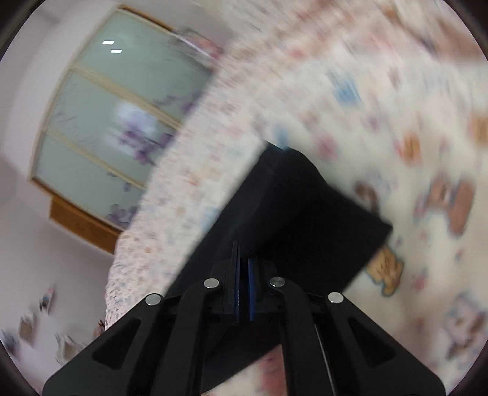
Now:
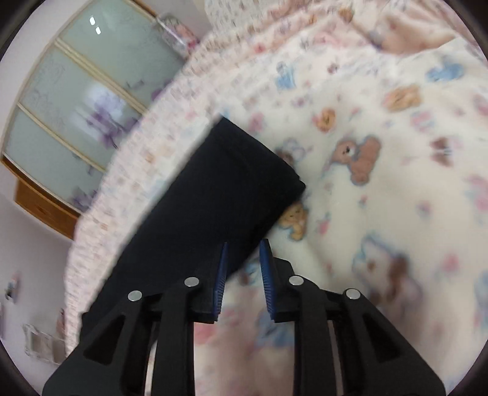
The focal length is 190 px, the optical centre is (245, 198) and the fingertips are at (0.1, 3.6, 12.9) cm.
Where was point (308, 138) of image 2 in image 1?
[392, 170]
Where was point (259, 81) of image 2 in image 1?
[312, 93]
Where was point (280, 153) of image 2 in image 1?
[361, 188]
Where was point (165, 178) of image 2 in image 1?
[216, 205]
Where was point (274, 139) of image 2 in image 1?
[353, 169]
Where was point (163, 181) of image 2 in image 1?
[213, 208]
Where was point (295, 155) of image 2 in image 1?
[380, 191]
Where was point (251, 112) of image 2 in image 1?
[315, 133]
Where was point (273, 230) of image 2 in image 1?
[362, 282]
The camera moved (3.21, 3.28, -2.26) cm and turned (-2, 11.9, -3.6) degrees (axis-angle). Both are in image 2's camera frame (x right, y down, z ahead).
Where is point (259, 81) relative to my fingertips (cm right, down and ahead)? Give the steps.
Match in image 1: (312, 93)
Lens distortion: too large to triangulate
Depth by eye ≈ 24.2 cm
Right of the camera ≈ 2.1 cm
Down from the camera ≈ -17.4 cm
From the fingertips = (right, down, depth) - fingertips = (2.1, -17.4, 24.2) - (0.1, 3.6, 12.9) = (2.0, -21.0, 11.3) cm
Between the fingers? no
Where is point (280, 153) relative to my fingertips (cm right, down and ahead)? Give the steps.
Match in image 1: (361, 188)
Lens distortion: significant, but it mostly cancels in the depth
With the camera's turn undone = (361, 188) rotated by (2, -11.9, 3.6) degrees = (313, 188)
Shift in y = 188 - 153 = 35 px
Pixels from centre = 188 - 198 = -10 px
Depth = (focal length * move down - pixels from centre * move ahead) / shift = (190 * 3.28 - (-10) * (-2.26)) / 35 = (623.2 - 22.6) / 35 = 600.6 / 35 = 17.2 cm
Right of the camera ≈ 3.3 cm
Down from the camera ≈ -4.2 cm
From the fingertips = (right, down, depth) - fingertips = (3.3, -4.2, 17.2) - (0.1, 3.6, 12.9) = (3.2, -7.8, 4.3) cm
Between the fingers? no
